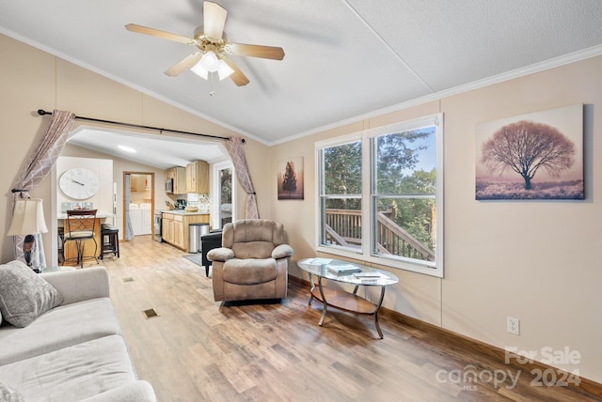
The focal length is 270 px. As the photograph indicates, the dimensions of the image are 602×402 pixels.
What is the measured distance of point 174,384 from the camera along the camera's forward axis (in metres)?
1.92

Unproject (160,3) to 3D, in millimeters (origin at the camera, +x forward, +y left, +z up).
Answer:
(2111, 1115, 1570)

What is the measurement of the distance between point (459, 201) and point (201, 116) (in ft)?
12.1

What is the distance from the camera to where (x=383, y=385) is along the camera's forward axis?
1.91 m

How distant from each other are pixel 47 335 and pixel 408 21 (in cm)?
314

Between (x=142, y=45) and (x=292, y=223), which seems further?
(x=292, y=223)

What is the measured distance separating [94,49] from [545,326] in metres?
4.93

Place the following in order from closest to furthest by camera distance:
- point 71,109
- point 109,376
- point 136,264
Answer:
point 109,376 < point 71,109 < point 136,264

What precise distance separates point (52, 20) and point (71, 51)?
0.52 meters

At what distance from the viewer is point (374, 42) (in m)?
2.10

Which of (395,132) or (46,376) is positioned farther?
(395,132)

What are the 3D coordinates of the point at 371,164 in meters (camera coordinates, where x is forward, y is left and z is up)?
(3.27, -0.86, 0.44)

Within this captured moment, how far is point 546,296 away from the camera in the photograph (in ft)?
6.61

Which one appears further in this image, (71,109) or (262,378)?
(71,109)

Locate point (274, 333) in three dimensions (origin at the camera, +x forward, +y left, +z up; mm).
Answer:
(2631, 265, -1315)

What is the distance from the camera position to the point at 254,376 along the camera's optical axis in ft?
6.62

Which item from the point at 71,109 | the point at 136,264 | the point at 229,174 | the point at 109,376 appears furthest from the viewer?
the point at 229,174

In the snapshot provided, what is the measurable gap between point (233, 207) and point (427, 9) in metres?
3.80

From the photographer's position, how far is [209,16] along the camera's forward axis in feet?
5.77

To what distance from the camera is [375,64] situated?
7.70ft

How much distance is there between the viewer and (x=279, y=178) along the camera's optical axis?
4637 millimetres

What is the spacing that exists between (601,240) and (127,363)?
306 cm

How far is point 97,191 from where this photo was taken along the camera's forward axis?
6.22m
